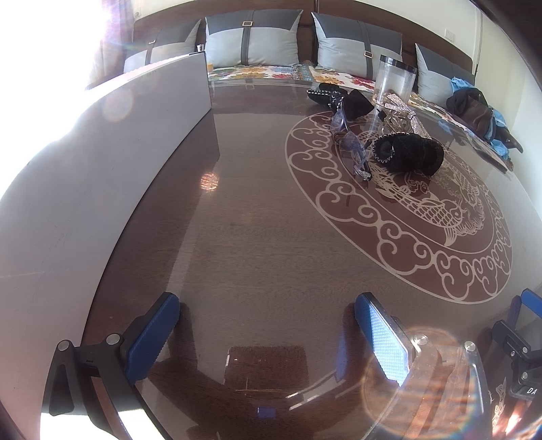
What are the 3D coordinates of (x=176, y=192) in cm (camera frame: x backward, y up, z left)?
(-16.8, 3.6, 7.8)

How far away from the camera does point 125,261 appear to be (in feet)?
0.42

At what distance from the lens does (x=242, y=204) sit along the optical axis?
0.518 feet

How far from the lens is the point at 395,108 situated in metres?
0.20

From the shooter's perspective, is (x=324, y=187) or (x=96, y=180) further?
(x=324, y=187)

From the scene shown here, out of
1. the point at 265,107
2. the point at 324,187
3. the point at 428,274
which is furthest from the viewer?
the point at 265,107

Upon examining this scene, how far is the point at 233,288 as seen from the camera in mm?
119

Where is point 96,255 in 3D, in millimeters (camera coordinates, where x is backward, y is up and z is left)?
(-111, -15, 120)

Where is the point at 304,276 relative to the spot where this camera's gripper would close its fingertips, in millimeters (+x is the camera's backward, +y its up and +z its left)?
(7, 9, -24)

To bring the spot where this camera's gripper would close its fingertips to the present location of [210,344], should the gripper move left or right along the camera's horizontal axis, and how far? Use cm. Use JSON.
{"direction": "left", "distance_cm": 3.0}

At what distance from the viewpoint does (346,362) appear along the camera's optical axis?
9.2 centimetres

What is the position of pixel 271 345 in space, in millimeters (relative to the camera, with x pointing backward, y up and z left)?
(-100, -60, -3)

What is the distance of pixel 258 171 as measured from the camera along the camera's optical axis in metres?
0.18

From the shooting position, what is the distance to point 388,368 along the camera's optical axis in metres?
0.06

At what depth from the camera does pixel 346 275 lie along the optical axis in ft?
0.40

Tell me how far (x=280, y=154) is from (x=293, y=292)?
0.14 m

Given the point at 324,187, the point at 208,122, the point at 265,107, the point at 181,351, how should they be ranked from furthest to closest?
the point at 265,107 > the point at 208,122 > the point at 324,187 > the point at 181,351

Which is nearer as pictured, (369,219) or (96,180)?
(96,180)

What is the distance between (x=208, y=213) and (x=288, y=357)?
0.371 feet

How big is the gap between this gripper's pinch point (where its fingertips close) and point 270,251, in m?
0.02

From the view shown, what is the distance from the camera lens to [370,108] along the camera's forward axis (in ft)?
0.76

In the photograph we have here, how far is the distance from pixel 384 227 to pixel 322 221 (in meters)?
0.05

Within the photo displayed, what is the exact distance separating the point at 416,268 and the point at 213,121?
0.28m

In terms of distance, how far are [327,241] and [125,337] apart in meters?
0.13

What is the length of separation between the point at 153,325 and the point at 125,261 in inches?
3.02

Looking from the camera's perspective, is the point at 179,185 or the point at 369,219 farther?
the point at 179,185

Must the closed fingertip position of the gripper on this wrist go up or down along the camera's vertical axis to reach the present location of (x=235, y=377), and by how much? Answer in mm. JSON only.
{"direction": "down", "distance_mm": 40}
